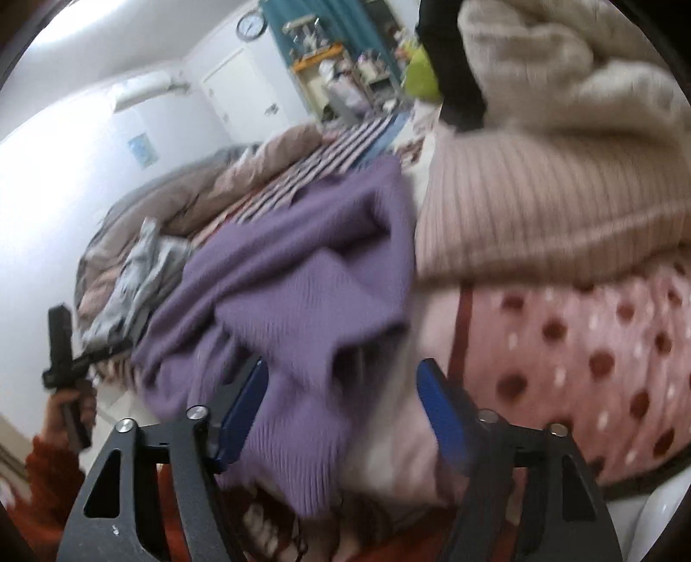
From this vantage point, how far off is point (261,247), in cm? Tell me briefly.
Point (261,247) lies at roughly 30.5 centimetres from the camera.
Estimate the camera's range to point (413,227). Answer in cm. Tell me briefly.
Point (413,227) sits 22.5 centimetres from the camera.
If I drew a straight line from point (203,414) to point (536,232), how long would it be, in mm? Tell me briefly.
Taking depth into account, point (203,414) and point (536,232) are 199 millimetres apart.
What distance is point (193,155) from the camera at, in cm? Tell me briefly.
In camera coordinates, point (193,155) has a depth of 271.6 centimetres.
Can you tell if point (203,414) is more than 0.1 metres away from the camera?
no
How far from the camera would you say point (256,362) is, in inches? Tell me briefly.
The estimated depth of point (256,362) from the camera is 4.0 inches.
